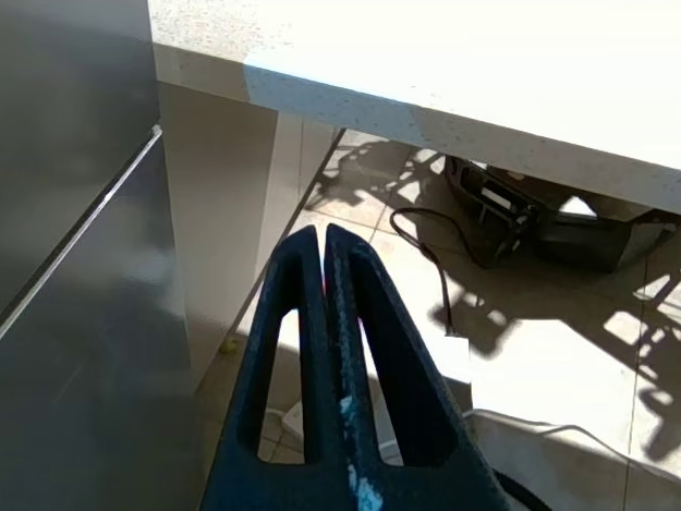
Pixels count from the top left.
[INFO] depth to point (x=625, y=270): 1.605 meters
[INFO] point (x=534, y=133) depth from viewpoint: 0.566 meters
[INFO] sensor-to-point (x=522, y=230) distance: 1.480 meters
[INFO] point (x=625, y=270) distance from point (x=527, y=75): 1.100 meters
